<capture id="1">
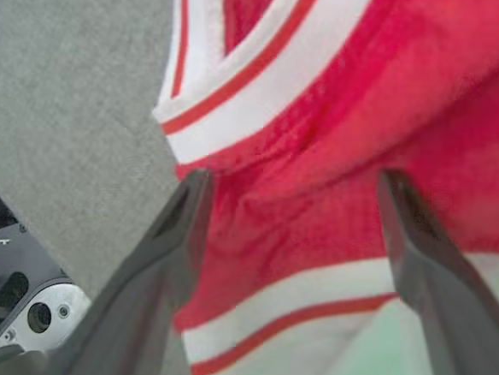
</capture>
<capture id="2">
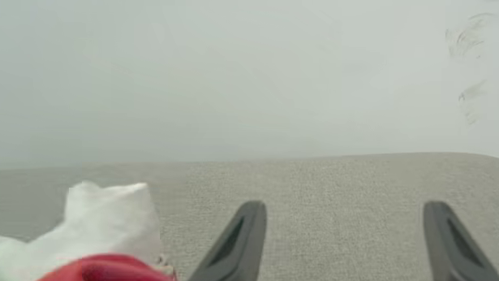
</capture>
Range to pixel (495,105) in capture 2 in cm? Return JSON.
{"estimate_cm": 62}

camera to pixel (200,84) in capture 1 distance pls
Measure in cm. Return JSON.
{"estimate_cm": 11}

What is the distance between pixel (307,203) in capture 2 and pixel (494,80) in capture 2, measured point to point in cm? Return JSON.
{"estimate_cm": 46}

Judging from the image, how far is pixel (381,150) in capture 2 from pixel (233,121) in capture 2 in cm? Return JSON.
{"estimate_cm": 26}

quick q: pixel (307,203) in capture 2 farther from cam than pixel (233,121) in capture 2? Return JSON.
{"estimate": false}

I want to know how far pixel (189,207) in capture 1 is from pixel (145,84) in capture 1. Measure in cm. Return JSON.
{"estimate_cm": 5}

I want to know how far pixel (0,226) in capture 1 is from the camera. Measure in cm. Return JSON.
{"estimate_cm": 43}

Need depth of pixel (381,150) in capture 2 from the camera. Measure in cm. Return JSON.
{"estimate_cm": 67}

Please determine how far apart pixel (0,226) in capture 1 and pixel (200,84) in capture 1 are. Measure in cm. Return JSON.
{"estimate_cm": 39}

